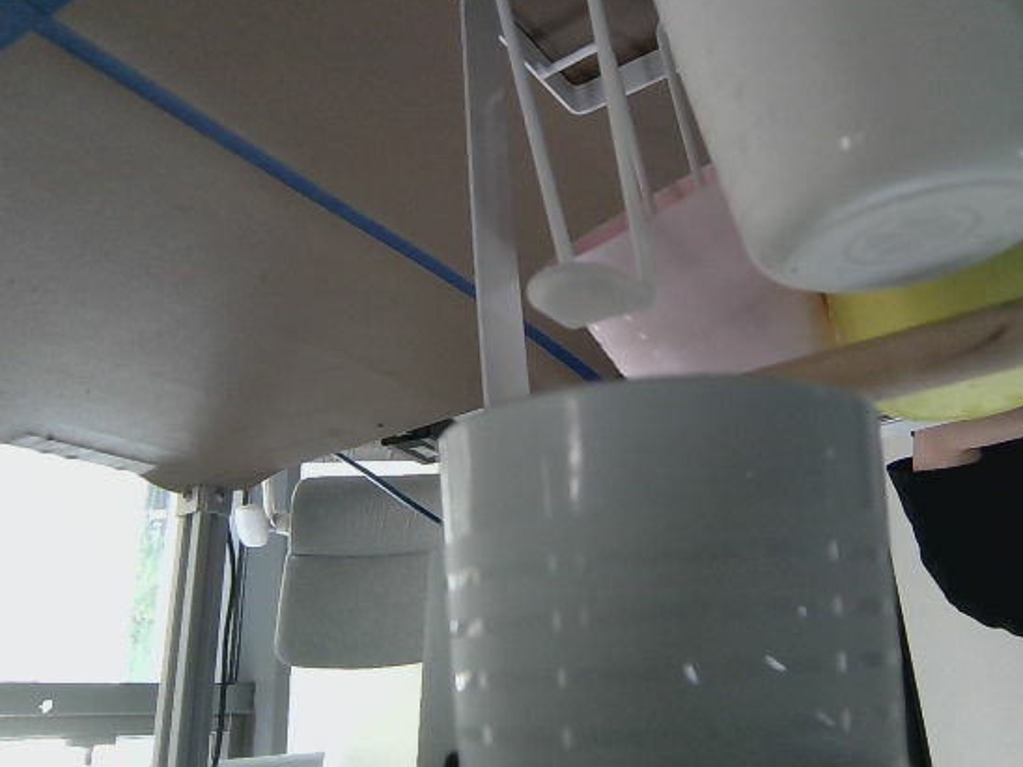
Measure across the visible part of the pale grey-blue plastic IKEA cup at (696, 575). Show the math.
True size ≈ 5.5 cm
Edges: (449, 587), (889, 567)
Size in the image = √((889 - 449)² + (587 - 567)²) = 440 px
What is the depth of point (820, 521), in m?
0.10
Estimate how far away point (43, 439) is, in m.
0.62
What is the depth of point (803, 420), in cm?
10.1
